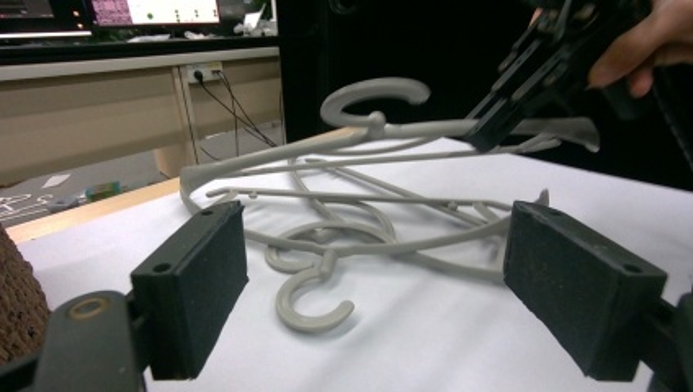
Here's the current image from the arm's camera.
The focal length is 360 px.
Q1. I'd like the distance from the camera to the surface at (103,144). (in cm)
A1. 145.1 cm

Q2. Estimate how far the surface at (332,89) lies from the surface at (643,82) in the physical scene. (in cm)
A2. 132.4 cm

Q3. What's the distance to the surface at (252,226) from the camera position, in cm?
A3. 39.2 cm

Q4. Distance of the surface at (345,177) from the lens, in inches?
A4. 19.9 in

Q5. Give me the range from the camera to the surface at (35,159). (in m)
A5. 1.316 m

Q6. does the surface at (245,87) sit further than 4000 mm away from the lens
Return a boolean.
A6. False

